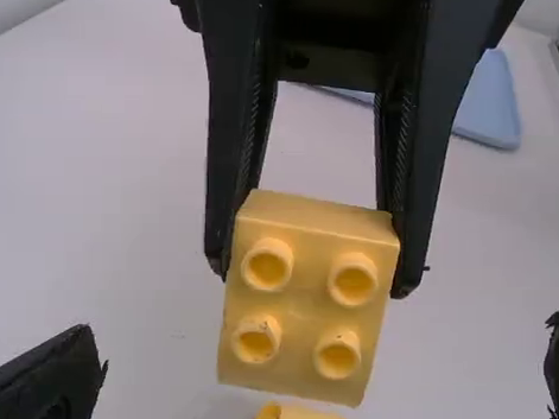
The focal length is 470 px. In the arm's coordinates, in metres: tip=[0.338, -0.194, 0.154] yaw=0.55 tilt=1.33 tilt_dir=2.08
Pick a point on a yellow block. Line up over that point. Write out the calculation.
Yellow block: pixel (312, 270)
Spot straight below the gripper: (323, 348)
Gap right in the picture ≈ -0.005 m
Gap up in the picture ≈ 0.007 m
Picture right, in the arm's axes = (cos(yaw), sin(yaw)) = (cos(0.55), sin(0.55)) = (0.853, 0.523)
Picture up, in the arm's axes = (-sin(yaw), cos(yaw)) = (-0.523, 0.853)
Move = gap right × picture right + gap up × picture up = -0.005 × (0.853, 0.523) + 0.007 × (-0.523, 0.853) = (-0.008, 0.003) m
New position = tip + move = (0.338, -0.194) + (-0.008, 0.003) = (0.330, -0.191) m
Distance to move = √((-0.008)² + 0.003²) = 0.009 m
Lined up already (within 0.02 m)? 0.009 < 0.02, so yes
